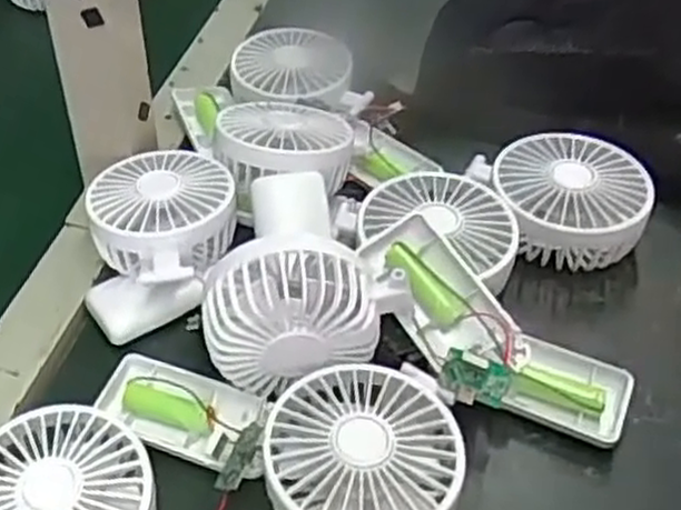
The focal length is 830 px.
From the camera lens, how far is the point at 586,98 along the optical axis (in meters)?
0.607

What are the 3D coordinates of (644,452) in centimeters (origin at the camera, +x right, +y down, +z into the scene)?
(14.3, 9.3, 43.6)

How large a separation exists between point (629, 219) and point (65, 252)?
0.330 m

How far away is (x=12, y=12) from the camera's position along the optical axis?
715 millimetres

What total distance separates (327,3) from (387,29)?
65 mm

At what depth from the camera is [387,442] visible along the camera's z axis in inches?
15.04

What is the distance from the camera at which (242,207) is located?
52.2 centimetres

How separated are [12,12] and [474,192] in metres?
0.473

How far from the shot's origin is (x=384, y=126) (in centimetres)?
58.3

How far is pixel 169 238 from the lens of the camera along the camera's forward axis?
0.448 metres

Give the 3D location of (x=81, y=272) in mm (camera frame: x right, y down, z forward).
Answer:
(-157, 11, 491)

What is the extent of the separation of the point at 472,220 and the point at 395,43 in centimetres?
39.4

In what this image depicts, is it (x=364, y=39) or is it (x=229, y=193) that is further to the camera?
(x=364, y=39)

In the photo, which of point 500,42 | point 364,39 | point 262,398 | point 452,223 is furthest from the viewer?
point 364,39

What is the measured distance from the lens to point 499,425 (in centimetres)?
44.0

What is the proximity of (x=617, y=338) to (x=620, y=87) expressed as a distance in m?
0.211

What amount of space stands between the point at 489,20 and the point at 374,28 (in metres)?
0.263

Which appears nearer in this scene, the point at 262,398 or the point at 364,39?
the point at 262,398

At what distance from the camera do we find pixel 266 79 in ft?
1.896

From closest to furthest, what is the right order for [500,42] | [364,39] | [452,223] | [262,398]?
[262,398], [452,223], [500,42], [364,39]

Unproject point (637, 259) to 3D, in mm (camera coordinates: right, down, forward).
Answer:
(170, 0, 519)

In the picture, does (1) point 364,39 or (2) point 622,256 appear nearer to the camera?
(2) point 622,256

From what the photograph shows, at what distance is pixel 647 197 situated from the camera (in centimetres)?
49.9
